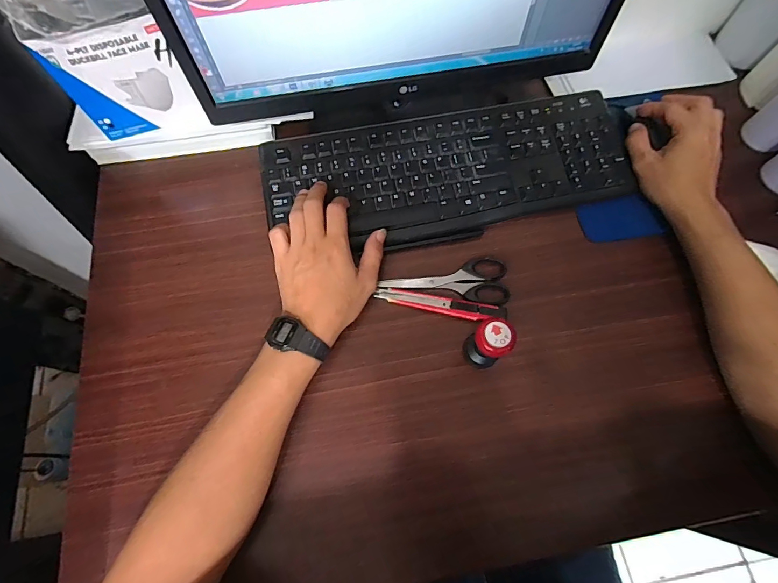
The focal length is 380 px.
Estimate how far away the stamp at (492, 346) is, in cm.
37.8
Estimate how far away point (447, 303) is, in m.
0.413
